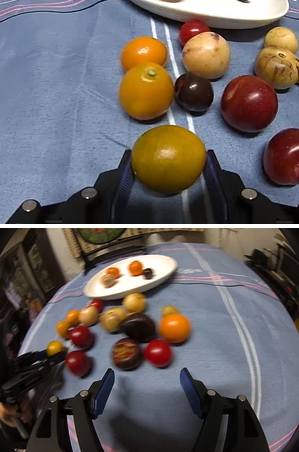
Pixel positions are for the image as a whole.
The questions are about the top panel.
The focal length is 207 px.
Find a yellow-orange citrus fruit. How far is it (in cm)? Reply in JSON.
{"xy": [168, 159], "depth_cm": 9.6}
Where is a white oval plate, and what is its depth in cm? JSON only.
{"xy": [262, 5], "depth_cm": 26.6}
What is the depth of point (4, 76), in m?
0.163
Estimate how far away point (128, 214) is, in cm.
10.8
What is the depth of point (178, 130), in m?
0.108
